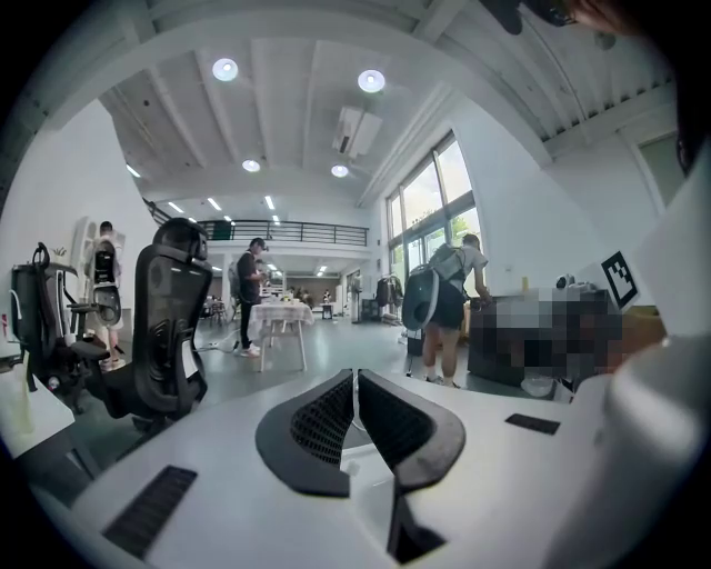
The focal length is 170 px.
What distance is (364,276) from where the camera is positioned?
6112 millimetres

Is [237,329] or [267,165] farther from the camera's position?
[267,165]

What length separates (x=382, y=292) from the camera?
483.6 cm

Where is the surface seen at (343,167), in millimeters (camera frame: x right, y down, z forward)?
(-325, -3659, 4526)

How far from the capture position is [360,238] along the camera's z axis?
6.19 meters

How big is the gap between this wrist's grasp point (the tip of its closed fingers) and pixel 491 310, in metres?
1.85

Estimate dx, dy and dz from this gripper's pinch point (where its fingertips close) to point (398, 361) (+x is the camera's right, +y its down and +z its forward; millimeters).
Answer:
(567, 947, 1936)

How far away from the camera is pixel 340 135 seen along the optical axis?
357.4 cm

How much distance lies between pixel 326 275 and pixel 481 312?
5754 mm

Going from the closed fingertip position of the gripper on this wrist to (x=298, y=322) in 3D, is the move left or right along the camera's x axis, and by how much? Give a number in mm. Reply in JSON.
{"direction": "left", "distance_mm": 630}

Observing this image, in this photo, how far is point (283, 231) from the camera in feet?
18.37

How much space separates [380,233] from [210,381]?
5535 millimetres

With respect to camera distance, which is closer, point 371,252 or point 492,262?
point 492,262

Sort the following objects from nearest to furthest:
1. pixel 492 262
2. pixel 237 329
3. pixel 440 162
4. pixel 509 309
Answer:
1. pixel 509 309
2. pixel 492 262
3. pixel 440 162
4. pixel 237 329

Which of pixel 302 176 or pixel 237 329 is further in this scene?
pixel 302 176

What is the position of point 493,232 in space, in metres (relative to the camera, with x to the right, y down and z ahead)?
(2.013, -0.764, 1.946)

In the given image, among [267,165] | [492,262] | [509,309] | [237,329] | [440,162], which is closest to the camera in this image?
[509,309]

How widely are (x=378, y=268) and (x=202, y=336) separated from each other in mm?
5272

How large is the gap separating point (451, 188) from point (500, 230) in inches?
64.65

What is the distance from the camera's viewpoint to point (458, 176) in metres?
2.68

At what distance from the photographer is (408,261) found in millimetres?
4479

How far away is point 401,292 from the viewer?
14.965ft

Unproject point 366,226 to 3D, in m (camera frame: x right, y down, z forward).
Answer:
(0.453, -2.316, 6.279)

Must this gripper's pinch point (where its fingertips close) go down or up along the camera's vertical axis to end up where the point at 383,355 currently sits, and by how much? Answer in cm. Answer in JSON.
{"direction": "down", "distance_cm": 96.8}

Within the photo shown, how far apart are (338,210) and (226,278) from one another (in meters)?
4.69

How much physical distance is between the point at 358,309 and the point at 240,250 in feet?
14.72

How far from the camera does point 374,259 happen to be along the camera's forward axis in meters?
5.88
